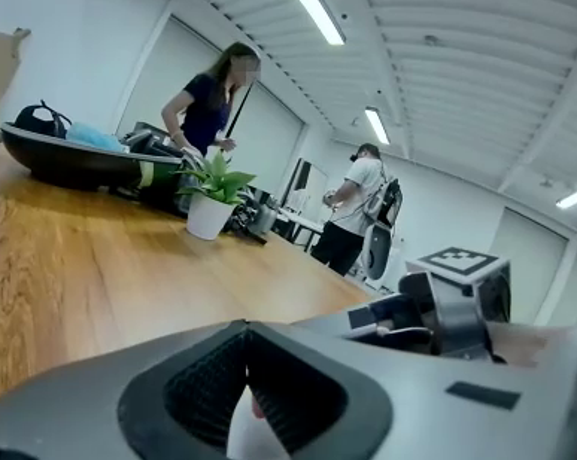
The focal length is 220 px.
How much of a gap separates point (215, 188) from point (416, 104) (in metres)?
3.54

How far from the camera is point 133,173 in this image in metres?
0.41

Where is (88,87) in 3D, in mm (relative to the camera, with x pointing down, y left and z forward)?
(-1644, 2238, 1642)

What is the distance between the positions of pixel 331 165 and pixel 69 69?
4791mm

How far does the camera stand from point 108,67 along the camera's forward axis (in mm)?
1701

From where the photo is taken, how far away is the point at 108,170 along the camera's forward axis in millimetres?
374

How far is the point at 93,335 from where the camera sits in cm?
14.3

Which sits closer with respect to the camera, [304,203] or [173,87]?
[173,87]

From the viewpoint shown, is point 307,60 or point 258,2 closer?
point 258,2

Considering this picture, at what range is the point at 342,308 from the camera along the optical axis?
0.50 metres

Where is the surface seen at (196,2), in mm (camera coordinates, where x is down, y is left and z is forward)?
(-3043, 1089, 1954)

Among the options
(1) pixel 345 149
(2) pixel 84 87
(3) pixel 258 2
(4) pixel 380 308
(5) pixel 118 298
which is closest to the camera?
(4) pixel 380 308

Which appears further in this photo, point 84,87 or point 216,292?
point 84,87

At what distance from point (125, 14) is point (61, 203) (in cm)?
310.9

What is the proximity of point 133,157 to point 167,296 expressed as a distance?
320 mm

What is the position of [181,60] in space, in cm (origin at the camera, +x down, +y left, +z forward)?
(-236.8, 140.7, 236.9)

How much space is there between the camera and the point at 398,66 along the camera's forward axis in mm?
2250

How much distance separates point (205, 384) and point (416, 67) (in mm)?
3222

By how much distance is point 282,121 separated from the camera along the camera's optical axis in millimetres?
4168

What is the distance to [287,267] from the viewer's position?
609mm

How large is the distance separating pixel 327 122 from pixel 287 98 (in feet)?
4.19

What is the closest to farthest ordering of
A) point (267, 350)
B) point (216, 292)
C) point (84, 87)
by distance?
point (267, 350) → point (216, 292) → point (84, 87)

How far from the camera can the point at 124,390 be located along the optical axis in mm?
47
